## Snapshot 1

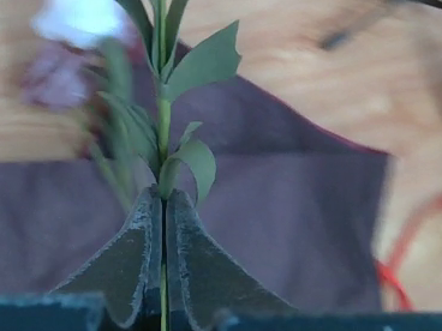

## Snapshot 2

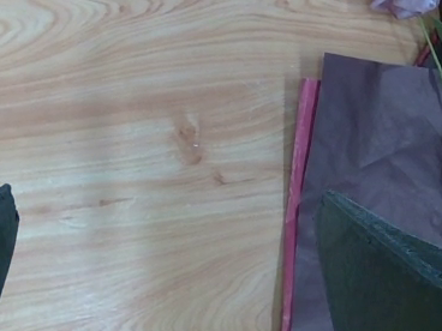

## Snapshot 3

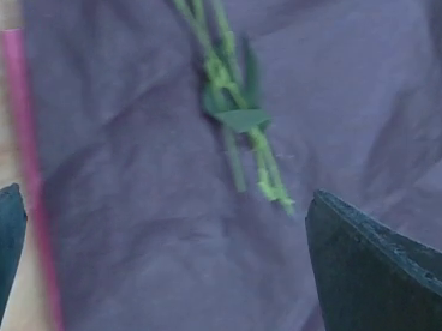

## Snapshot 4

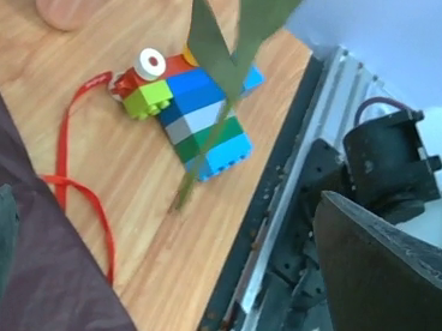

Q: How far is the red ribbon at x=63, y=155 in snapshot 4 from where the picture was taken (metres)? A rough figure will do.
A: 0.43 meters from the camera.
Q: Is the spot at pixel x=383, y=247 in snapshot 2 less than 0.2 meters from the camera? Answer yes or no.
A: Yes
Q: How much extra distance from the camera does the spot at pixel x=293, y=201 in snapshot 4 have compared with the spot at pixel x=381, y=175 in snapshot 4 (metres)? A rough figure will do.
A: The spot at pixel x=293, y=201 in snapshot 4 sits 0.10 meters further back.
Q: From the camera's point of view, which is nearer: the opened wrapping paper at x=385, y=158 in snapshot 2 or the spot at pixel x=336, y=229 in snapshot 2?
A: The spot at pixel x=336, y=229 in snapshot 2, by the look of it.
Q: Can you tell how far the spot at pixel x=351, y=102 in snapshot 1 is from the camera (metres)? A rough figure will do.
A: 0.45 meters.
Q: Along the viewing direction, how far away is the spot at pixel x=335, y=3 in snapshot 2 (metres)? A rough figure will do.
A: 0.36 meters from the camera.
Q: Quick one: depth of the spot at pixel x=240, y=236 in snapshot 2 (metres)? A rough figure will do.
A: It's 0.34 meters away.
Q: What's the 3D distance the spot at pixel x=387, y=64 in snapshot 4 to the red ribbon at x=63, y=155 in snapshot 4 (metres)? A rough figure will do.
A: I get 0.53 meters.
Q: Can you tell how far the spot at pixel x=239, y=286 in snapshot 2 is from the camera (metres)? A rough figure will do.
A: The depth is 0.34 meters.
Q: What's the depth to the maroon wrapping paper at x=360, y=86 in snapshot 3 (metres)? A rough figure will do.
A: Around 0.31 meters.
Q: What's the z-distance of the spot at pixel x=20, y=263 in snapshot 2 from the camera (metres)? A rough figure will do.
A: 0.32 meters, roughly.
